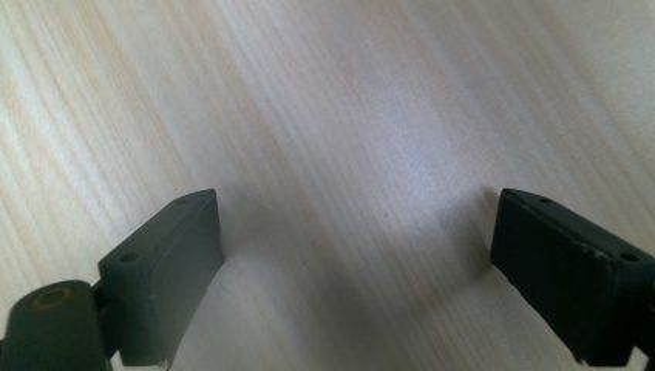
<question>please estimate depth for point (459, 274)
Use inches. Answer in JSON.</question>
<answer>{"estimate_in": 3.9}</answer>
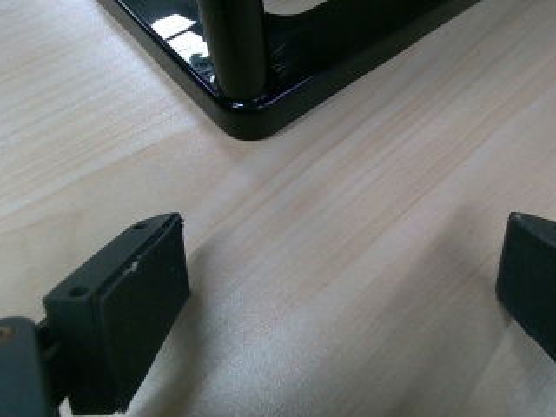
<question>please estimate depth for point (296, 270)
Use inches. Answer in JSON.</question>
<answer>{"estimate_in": 4.1}</answer>
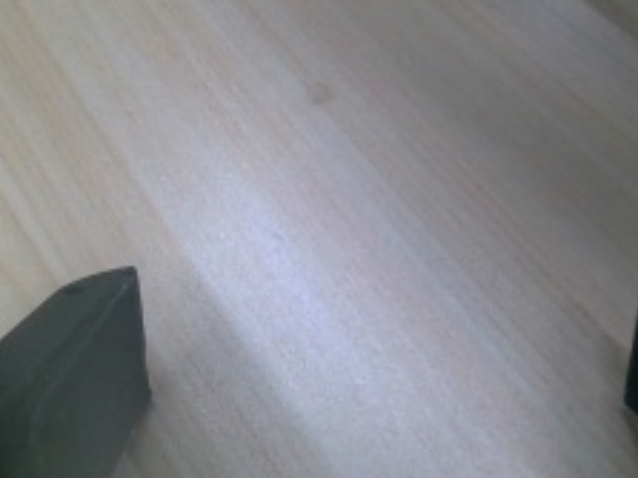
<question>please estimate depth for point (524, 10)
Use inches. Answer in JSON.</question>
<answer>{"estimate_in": 5.8}</answer>
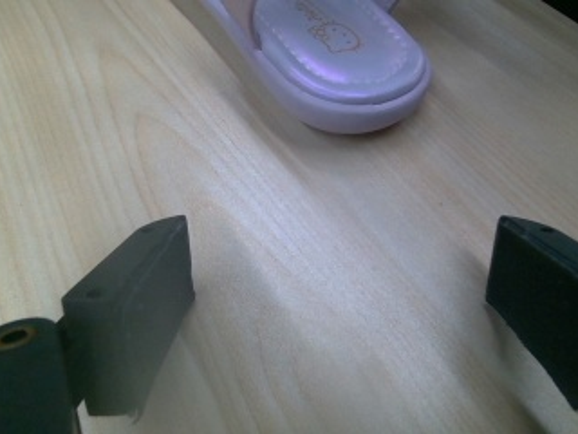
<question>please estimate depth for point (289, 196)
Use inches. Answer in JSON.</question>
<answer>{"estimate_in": 4.7}</answer>
